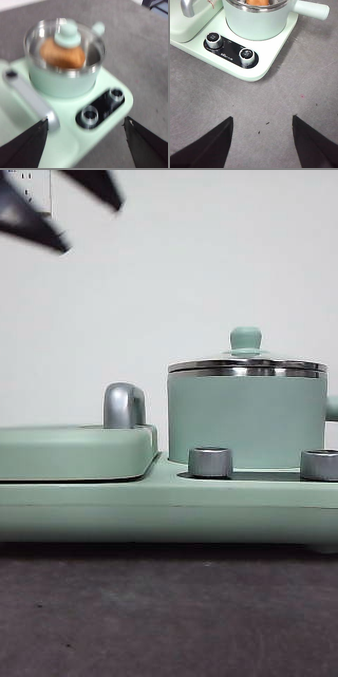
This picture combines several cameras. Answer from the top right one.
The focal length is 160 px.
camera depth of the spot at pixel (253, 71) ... 0.338 m
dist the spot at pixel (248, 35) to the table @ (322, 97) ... 0.230 m
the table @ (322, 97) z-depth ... 0.372 m
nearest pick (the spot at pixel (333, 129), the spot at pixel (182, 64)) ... The spot at pixel (333, 129)
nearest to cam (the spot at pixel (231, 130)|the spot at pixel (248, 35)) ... The spot at pixel (231, 130)
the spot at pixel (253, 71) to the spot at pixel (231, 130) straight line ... 0.228 m
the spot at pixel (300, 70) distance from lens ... 0.404 m
